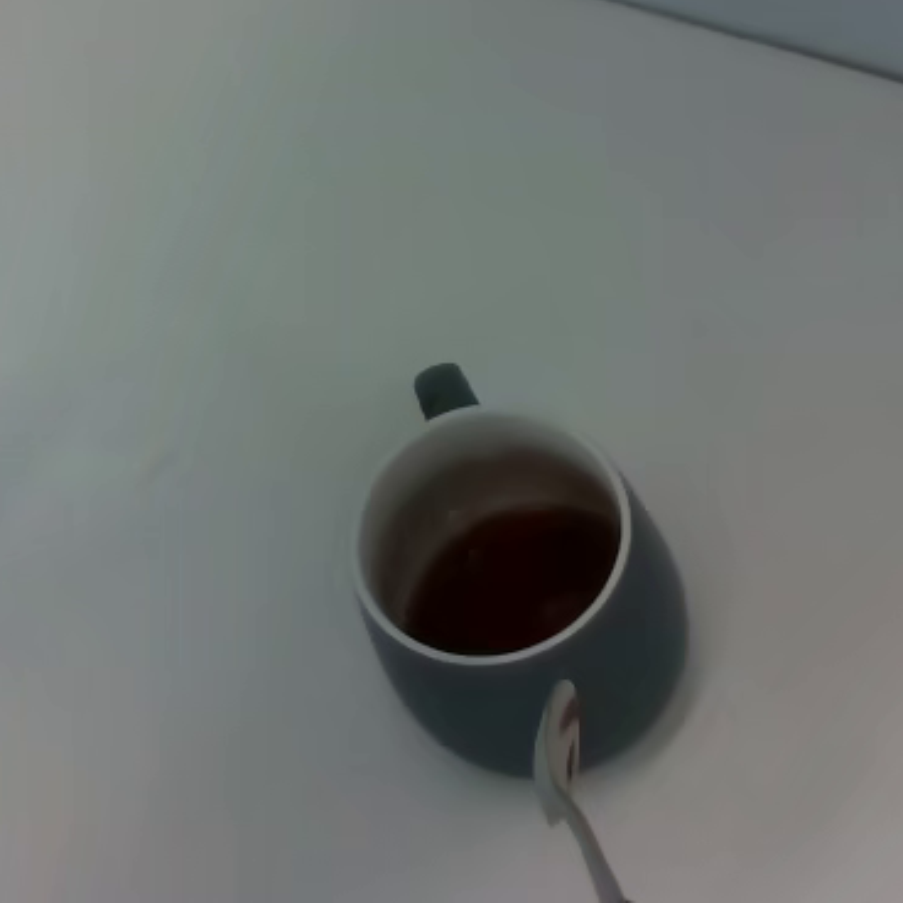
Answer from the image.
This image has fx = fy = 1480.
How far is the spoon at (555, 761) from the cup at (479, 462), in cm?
Approximately 8.7 cm.
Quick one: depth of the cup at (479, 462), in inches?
The camera is 17.4 in from the cup at (479, 462).
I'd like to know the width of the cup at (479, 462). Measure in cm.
I'd put it at 11.0 cm.
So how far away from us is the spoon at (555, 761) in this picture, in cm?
The camera is 42.3 cm from the spoon at (555, 761).
